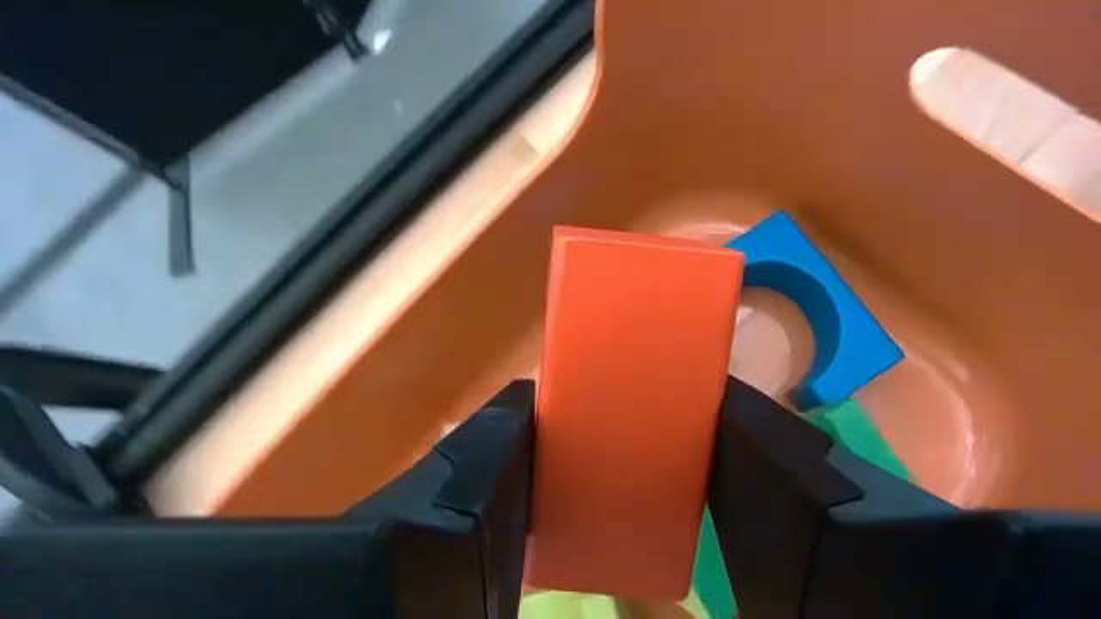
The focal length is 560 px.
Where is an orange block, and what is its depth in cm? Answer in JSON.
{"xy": [644, 291], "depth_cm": 8.1}
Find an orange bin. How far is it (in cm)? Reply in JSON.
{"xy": [754, 117], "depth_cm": 16.6}
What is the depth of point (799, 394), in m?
0.18
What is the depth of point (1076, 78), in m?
0.11
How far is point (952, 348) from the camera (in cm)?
18.3
